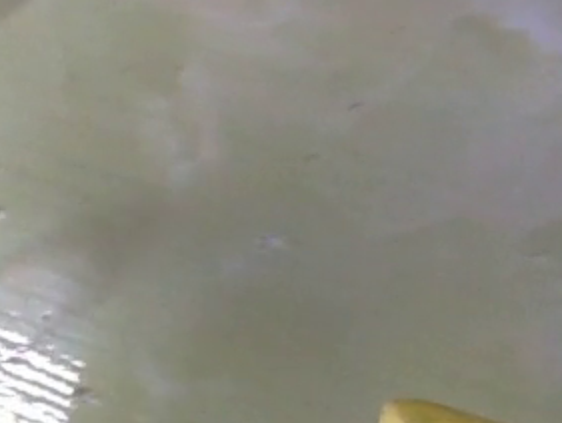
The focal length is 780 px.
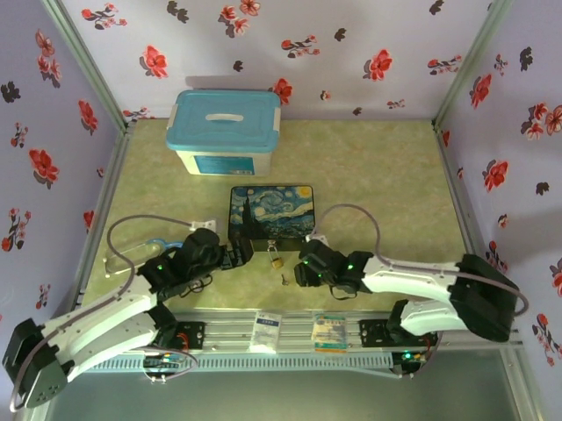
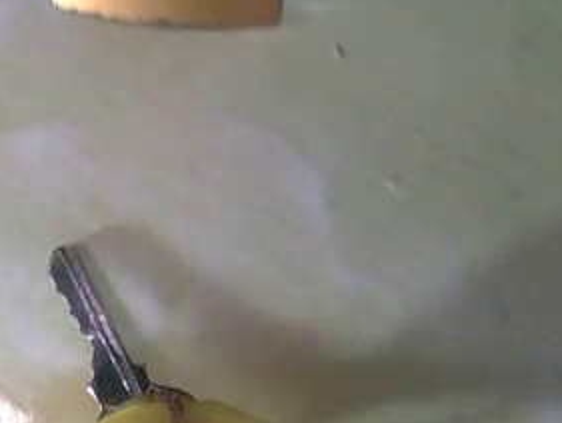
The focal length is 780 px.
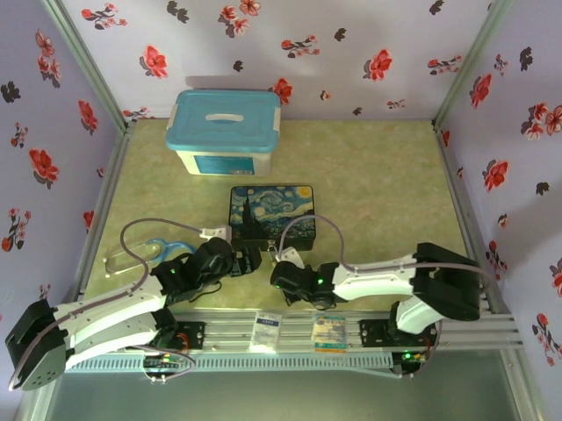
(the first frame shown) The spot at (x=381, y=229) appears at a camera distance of 11.7 cm.
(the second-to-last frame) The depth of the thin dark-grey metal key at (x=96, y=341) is 10.4 cm.
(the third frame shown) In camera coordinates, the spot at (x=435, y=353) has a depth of 10.7 cm.
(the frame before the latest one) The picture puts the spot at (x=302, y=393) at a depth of 10.6 cm.
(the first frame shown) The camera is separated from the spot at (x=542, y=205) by 11.5 cm.
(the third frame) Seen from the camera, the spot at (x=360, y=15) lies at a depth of 10.5 cm.
